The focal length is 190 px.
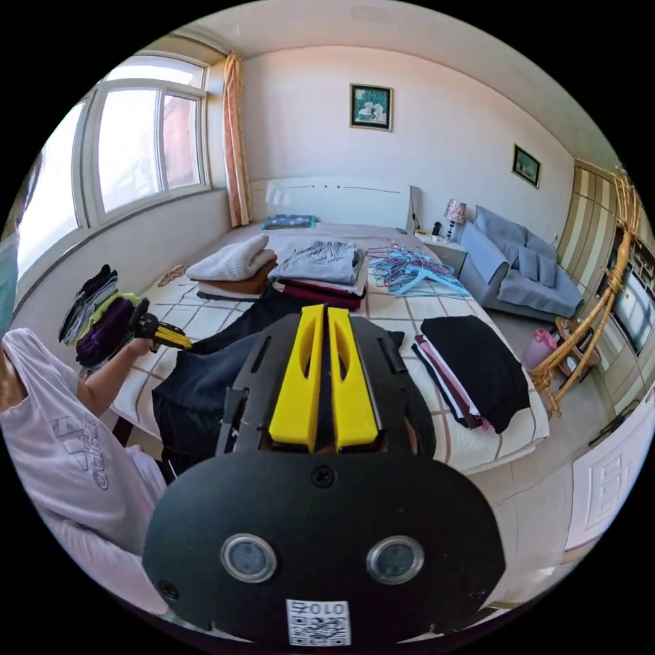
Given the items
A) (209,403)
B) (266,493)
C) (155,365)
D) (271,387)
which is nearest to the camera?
(266,493)

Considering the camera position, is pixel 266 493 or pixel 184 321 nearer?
pixel 266 493

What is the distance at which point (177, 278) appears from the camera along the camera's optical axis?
0.934m

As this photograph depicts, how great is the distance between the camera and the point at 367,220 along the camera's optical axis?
1.817 metres

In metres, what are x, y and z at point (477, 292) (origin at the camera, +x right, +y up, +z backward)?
(1.425, 0.394, -1.460)

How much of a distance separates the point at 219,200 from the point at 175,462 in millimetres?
2049

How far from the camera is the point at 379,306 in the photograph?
0.728 m

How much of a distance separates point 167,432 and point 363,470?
577mm

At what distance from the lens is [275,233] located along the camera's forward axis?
4.961ft

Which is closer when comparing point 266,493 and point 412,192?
point 266,493

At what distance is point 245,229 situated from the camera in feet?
5.416

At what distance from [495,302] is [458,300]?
1.117m

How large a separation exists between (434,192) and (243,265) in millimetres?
2136

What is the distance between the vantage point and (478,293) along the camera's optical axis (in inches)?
56.66

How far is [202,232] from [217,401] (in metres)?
1.596

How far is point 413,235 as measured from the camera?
63.05 inches

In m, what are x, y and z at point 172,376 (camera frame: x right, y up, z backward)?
(-0.452, -0.125, -0.443)

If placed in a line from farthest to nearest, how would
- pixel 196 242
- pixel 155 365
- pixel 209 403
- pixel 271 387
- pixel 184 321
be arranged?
pixel 196 242 > pixel 184 321 > pixel 155 365 > pixel 209 403 > pixel 271 387

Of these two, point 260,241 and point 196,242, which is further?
point 196,242

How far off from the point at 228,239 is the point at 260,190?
79.6 centimetres

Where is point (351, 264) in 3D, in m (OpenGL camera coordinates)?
(0.078, 0.225, -0.593)

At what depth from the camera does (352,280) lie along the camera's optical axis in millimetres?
571

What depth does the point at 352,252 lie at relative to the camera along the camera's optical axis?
0.672 metres
